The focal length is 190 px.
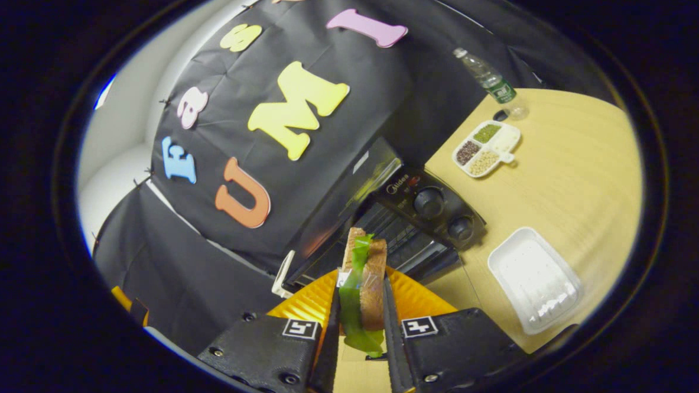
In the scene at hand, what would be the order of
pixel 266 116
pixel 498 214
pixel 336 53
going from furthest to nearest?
1. pixel 266 116
2. pixel 336 53
3. pixel 498 214

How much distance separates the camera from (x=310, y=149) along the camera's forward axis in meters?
0.606

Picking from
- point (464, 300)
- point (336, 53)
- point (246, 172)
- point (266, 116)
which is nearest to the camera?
point (464, 300)

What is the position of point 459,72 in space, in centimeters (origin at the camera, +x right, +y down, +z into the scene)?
(35.7, -46.4, 40.7)

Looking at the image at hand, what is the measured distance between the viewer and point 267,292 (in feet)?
2.088

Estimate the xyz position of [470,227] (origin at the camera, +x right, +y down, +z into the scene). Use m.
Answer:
(0.161, 0.049, 0.213)

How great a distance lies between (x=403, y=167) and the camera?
189 mm

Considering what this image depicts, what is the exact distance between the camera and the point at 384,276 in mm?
114

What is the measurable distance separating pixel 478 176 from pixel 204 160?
99.3 centimetres

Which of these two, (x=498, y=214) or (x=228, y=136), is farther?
(x=228, y=136)

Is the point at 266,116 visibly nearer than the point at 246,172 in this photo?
Yes

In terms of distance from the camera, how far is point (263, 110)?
560 mm

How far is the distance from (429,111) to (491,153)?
28.0cm

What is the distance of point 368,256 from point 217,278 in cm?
89.8

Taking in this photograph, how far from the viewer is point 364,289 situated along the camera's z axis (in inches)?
4.10

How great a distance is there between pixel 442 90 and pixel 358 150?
36.5cm

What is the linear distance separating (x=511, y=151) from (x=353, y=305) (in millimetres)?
402

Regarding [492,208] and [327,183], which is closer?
[492,208]

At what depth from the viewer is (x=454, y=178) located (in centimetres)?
40.0

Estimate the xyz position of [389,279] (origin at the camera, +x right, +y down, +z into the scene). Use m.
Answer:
(0.026, 0.062, 0.111)

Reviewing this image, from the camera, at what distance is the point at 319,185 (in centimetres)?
64.2

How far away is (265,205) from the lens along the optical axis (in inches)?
27.85

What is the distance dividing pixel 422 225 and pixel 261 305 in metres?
0.819
